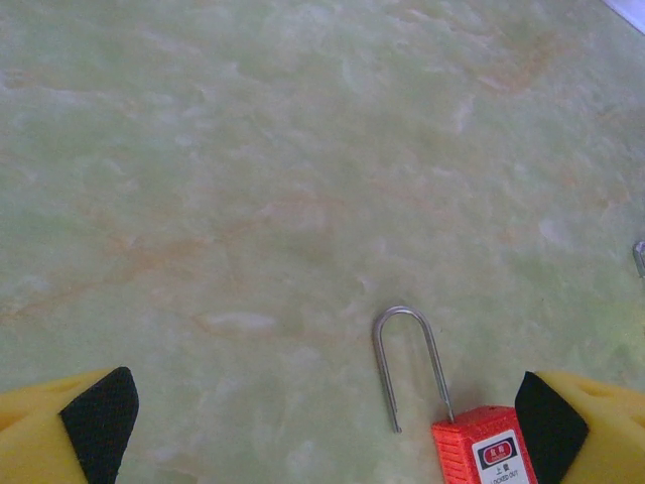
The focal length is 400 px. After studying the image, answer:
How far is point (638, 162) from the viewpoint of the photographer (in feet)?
1.137

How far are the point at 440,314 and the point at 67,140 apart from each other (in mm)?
197

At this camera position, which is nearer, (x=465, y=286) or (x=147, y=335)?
(x=147, y=335)

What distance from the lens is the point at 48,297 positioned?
5.76 inches

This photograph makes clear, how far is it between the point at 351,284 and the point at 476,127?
0.507 ft

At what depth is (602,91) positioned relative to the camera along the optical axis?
1.175 feet

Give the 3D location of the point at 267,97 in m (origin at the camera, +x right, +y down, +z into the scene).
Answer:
(-0.029, -0.077, 0.211)

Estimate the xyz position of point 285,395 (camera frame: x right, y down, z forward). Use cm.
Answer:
(-1.6, 6.6, 17.0)

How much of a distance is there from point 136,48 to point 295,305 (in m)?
0.145

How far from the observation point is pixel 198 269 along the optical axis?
17.1 cm

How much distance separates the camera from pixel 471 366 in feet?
0.698

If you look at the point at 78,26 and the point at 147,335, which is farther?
the point at 78,26

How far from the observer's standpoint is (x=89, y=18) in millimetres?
184

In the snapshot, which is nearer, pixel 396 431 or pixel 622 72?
pixel 396 431

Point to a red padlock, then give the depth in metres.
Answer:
(484,449), 0.177 metres

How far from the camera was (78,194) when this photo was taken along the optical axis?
160 mm

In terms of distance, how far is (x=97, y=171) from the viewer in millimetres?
166
